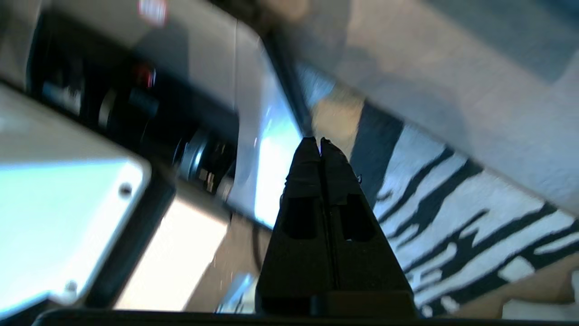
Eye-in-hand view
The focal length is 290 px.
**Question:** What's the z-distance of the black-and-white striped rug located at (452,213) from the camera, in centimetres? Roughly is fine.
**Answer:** 66 centimetres, roughly.

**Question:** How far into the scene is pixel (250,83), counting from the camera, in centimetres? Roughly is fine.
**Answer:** 33 centimetres or so.

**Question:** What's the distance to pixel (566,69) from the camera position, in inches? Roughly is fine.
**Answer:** 18 inches from the camera.

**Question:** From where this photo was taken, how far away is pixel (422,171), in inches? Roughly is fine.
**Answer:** About 24 inches.

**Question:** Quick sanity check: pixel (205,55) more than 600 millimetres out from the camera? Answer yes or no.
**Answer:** No

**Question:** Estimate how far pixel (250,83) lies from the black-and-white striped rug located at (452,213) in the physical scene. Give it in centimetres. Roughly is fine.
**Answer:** 57 centimetres

